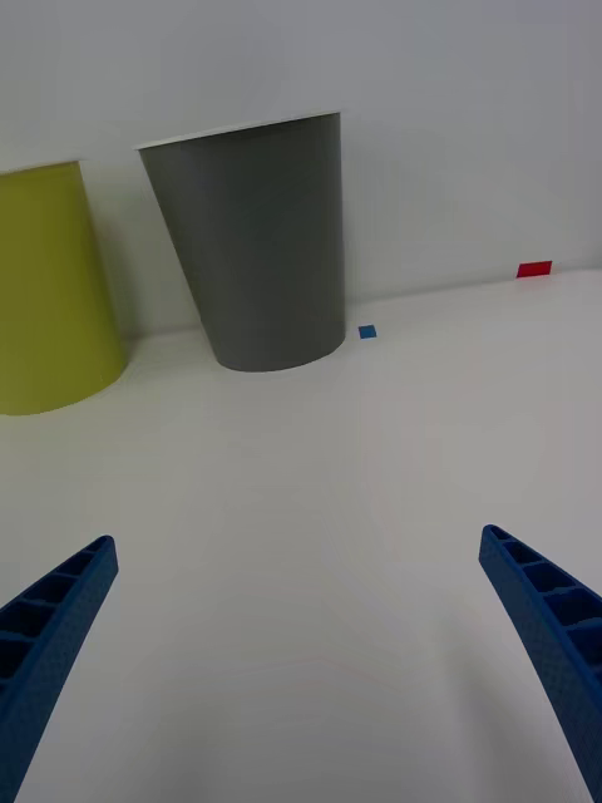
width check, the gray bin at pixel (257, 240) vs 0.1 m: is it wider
Yes
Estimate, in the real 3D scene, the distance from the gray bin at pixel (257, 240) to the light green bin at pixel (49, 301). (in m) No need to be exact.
0.21 m
